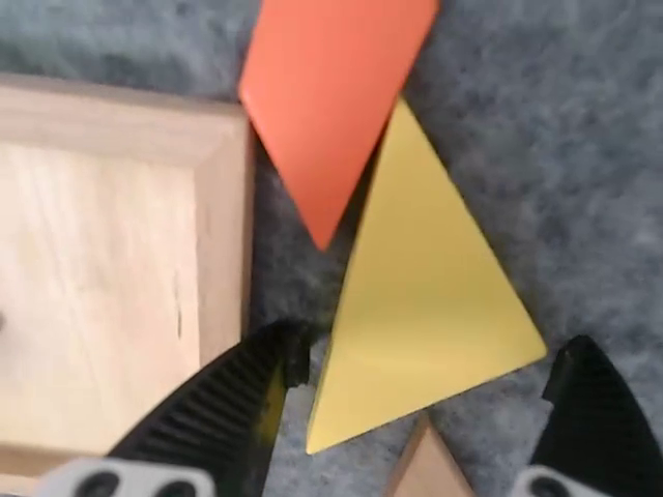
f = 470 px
[INFO] measured depth of the yellow triangle @ (x=414, y=300): 10.5 cm
[INFO] line length the yellow triangle @ (x=414, y=300) to the wooden tray @ (x=223, y=238): 4.4 cm
[INFO] pixel (x=316, y=397) depth from viewpoint: 12.2 cm
[INFO] depth reading for the wooden tray @ (x=223, y=238): 9.9 cm
[INFO] additional distance pixel (x=93, y=391) beyond pixel (x=437, y=139): 3.7 cm
[INFO] 3D dist pixel (x=421, y=23) to pixel (x=267, y=406): 7.7 cm
[INFO] pixel (x=262, y=129) distance to camera: 8.8 cm
[INFO] spatial distance pixel (x=165, y=38) to pixel (x=316, y=397): 8.9 cm
